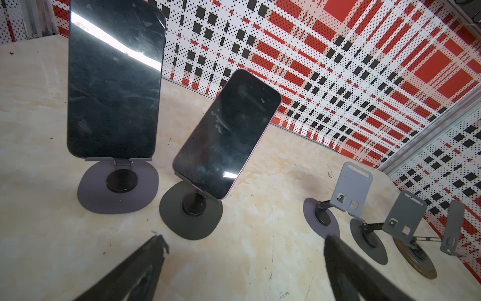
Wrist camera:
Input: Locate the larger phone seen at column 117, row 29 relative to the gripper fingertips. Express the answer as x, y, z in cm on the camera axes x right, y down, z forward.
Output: (-11.5, -15.3, 6.1)
